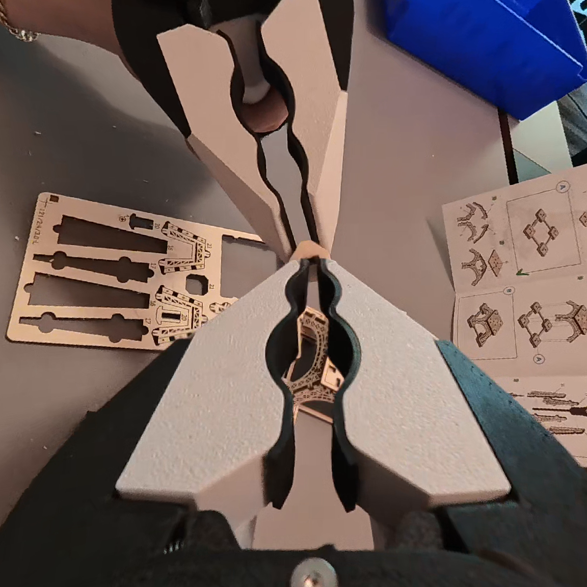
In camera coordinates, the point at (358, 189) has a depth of 38 cm.
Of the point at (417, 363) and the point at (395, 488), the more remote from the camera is the point at (417, 363).
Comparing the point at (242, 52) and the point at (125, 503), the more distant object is the point at (242, 52).
